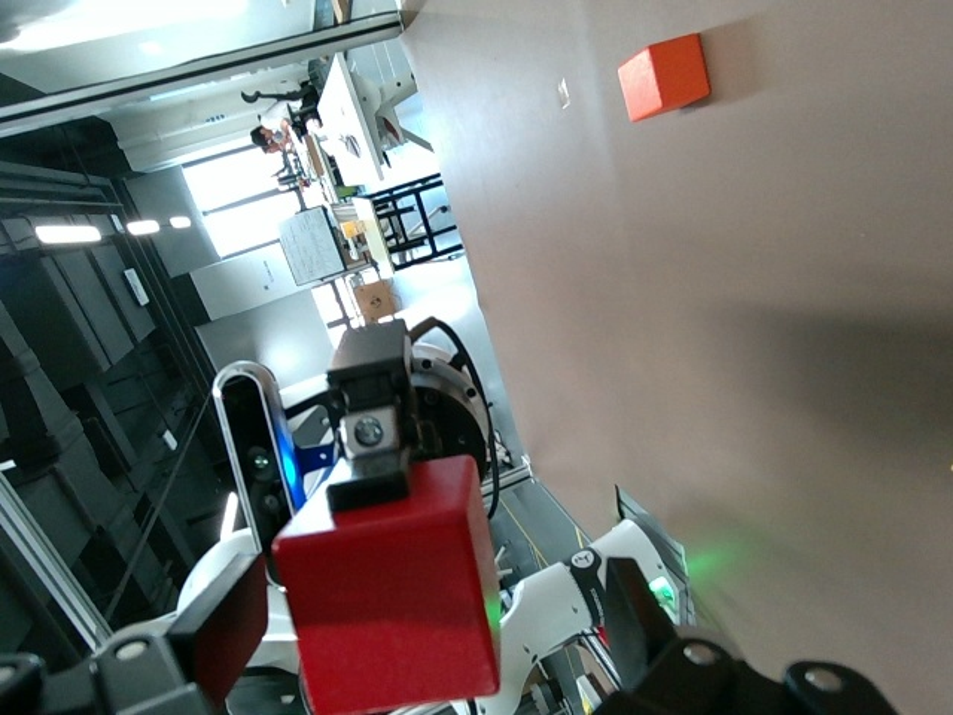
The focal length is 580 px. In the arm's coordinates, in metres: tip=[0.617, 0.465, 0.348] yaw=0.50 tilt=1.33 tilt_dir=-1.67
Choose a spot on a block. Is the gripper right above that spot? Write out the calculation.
Block: pixel (387, 589)
Spot straight below the gripper: (442, 569)
Error right in the picture: about -0.001 m
Error up in the picture: about 0.002 m
Picture right, in the arm's axes = (cos(yaw), sin(yaw)) = (cos(0.50), sin(0.50)) = (0.878, 0.479)
Picture up, in the arm's axes = (-sin(yaw), cos(yaw)) = (-0.479, 0.878)
Move = error right * picture right + error up * picture up = -0.001 * (0.878, 0.479) + 0.002 * (-0.479, 0.878) = (-0.002, 0.001) m
Goal = tip + move = (0.617, 0.465) + (-0.002, 0.001) = (0.615, 0.466) m
Distance to move = sqrt((-0.002)^2 + 0.001^2) = 0.002 m
Lined up (within 0.02 m)? 0.002 < 0.02, so yes
